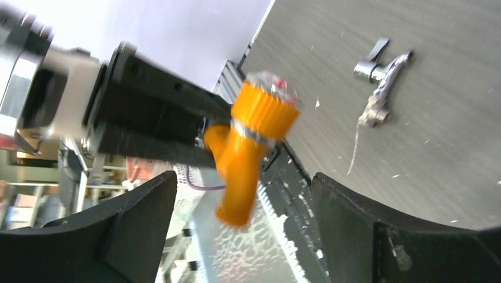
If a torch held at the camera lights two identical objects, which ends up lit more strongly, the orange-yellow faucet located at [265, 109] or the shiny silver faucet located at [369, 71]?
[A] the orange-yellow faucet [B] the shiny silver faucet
A

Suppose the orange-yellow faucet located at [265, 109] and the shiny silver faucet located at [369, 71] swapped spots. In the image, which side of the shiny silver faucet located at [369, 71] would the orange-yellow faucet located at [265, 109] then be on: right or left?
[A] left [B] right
B

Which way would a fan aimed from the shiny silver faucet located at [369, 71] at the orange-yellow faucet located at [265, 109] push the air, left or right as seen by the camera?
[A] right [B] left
B

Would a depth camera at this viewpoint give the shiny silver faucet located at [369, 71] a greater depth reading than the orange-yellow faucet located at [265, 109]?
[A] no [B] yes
B

